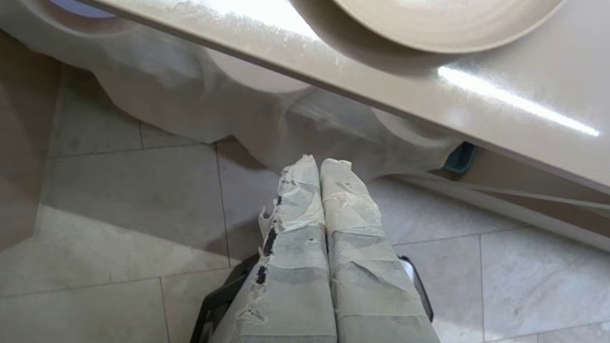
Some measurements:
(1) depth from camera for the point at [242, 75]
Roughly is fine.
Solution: 69cm, roughly.
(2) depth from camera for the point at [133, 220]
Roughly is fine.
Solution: 114cm, roughly.
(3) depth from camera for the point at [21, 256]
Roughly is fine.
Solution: 109cm, roughly.
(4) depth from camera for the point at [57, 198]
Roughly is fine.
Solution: 110cm, roughly.
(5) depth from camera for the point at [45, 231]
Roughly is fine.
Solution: 109cm, roughly.
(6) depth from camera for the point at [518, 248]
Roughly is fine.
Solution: 137cm, roughly.
